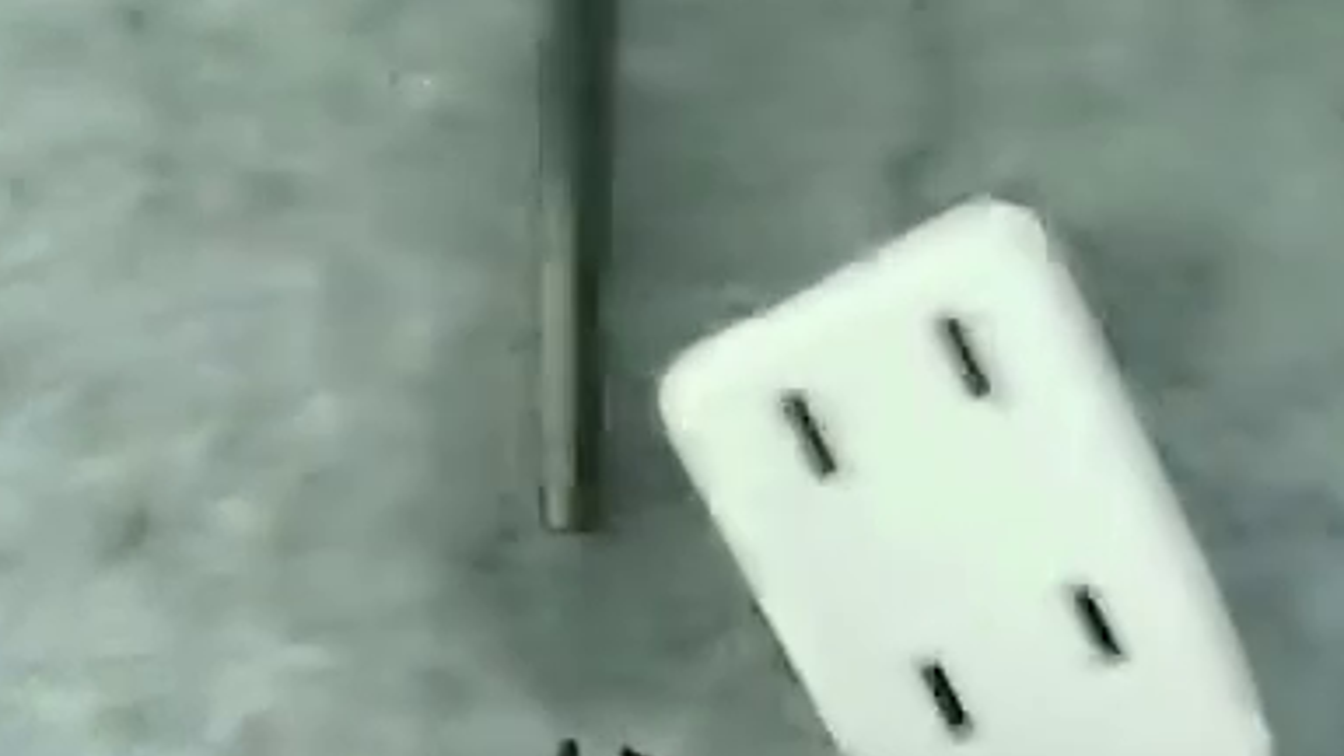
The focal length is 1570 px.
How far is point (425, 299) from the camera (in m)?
0.13
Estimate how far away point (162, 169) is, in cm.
13.0
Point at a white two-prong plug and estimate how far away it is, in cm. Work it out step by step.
Location: (925, 470)
Opposite edges: (810, 695), (1179, 500)
Size in pixels = sqrt((1179 - 810)^2 + (695 - 500)^2) = 417 px
Physical size: about 3.0 cm
Depth = focal length * physical size / size in pixels = 1570 * 3.0 / 417 = 11.3 cm
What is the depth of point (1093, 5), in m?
0.12
